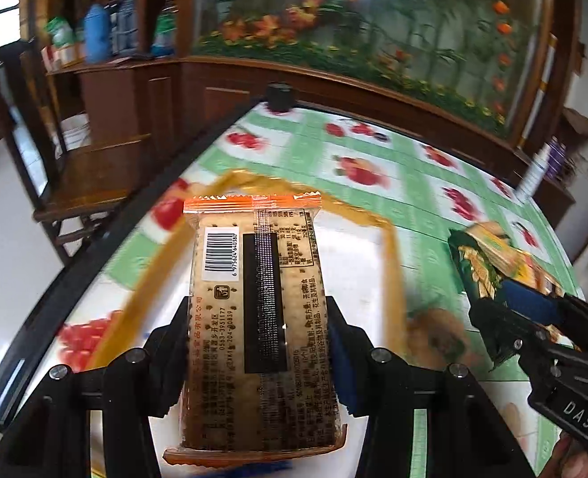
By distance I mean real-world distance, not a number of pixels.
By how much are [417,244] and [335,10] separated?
1142mm

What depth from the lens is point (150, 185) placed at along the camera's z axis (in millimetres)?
290

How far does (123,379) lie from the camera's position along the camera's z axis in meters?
0.06

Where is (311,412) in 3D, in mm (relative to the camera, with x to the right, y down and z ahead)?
(8, 60, 82)

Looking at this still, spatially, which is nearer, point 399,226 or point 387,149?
point 399,226

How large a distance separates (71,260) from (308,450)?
27.1 cm

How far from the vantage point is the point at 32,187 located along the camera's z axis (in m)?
0.48

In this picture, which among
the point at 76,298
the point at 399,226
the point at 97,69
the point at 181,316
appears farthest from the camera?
the point at 97,69

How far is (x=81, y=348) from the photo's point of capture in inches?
5.89

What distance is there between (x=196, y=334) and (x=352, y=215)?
227mm

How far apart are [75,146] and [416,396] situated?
5.848 feet

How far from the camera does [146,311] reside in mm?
175

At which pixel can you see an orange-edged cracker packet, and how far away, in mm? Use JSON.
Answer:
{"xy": [258, 295], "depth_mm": 103}

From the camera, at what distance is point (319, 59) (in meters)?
1.07

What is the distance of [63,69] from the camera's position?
3.020ft

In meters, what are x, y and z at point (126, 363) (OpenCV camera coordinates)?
(-0.049, 0.039, 0.065)

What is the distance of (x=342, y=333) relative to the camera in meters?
0.10

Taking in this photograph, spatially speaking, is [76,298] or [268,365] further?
[76,298]
